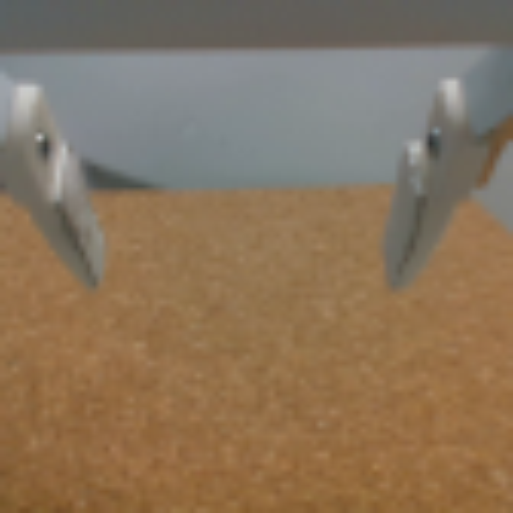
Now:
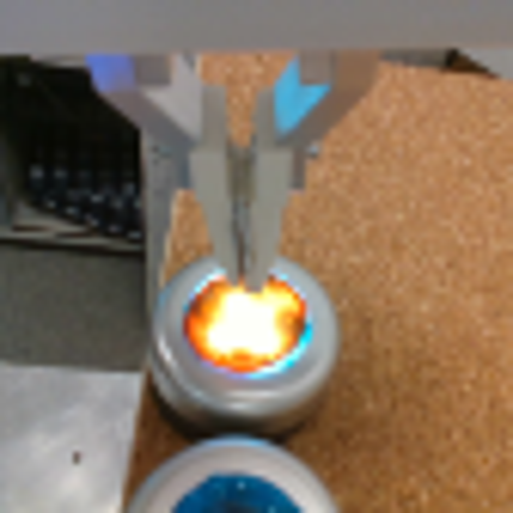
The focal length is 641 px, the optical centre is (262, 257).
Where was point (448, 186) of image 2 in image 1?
[120, 269]
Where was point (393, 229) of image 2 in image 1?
[67, 307]
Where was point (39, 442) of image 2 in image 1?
out of view
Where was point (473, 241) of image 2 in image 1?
[139, 304]
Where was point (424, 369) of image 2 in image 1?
[87, 406]
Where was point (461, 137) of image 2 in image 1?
[132, 234]
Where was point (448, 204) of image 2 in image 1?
[119, 282]
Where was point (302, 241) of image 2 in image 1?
out of view
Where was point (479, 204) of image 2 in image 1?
[146, 278]
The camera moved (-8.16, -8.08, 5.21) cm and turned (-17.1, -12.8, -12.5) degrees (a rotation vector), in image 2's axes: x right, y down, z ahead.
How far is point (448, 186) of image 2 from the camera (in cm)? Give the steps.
In image 1: (120, 269)
Lens distortion: small
Corrected for the turn = (120, 269) rotated by (17.1, 12.8, 12.5) degrees = (284, 59)
Disparity in x = 284 − 448 = -164 px
Pixels from centre = 284 − 262 = 22 px
Depth = (focal length × move right − pixels from centre × move ahead) ÷ disparity = (641 × (-8.16) − 22 × 5.21) ÷ (-164) = (-5230.56 − 114.62) ÷ (-164) = -5345.18 ÷ (-164) = 32.6 cm
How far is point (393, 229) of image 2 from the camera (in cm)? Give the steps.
In image 1: (67, 307)
Lens distortion: small
Corrected for the turn = (67, 307) rotated by (17.1, 12.8, 12.5) degrees = (227, 88)
Disparity in x = 227 − 393 = -166 px
Pixels from centre = 227 − 262 = -35 px
Depth = (focal length × move right − pixels from centre × move ahead) ÷ disparity = (641 × (-8.16) − (-35) × 5.21) ÷ (-166) = (-5230.56 − (-182.35)) ÷ (-166) = -5048.21 ÷ (-166) = 30.4 cm
